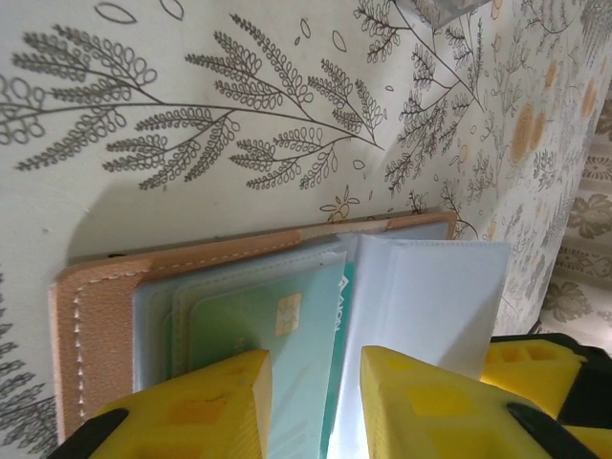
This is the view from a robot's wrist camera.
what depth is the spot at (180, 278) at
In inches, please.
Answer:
3.0 inches.
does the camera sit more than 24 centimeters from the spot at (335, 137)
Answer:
No.
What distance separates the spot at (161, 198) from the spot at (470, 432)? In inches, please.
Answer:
2.7 inches.
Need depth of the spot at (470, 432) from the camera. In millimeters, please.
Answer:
58 millimeters.
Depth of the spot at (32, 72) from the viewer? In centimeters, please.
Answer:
5.5 centimeters.
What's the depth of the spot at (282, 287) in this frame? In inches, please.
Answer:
3.7 inches.
